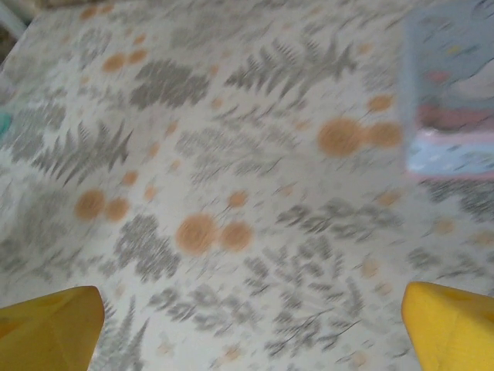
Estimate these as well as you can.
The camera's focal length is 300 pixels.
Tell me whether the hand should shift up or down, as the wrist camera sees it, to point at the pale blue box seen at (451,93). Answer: up
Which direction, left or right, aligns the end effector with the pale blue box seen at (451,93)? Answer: right
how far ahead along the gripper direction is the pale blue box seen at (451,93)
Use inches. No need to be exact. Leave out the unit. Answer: 6
